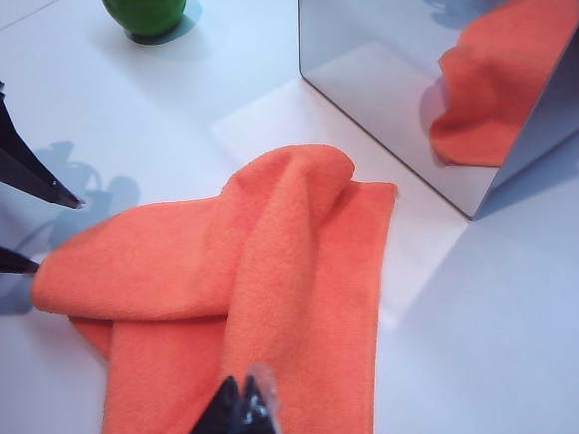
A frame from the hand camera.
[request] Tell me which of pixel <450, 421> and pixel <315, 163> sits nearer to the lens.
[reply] Pixel <450, 421>.
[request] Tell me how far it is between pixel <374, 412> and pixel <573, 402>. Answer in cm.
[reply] 10.7 cm.
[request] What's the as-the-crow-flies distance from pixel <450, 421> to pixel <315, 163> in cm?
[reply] 16.7 cm.
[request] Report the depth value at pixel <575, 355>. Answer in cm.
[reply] 26.1 cm.
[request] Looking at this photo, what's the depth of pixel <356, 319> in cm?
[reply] 28.0 cm.
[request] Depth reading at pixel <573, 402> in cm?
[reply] 24.9 cm.
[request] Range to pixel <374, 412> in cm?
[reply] 25.7 cm.
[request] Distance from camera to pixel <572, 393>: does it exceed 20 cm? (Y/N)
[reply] Y.
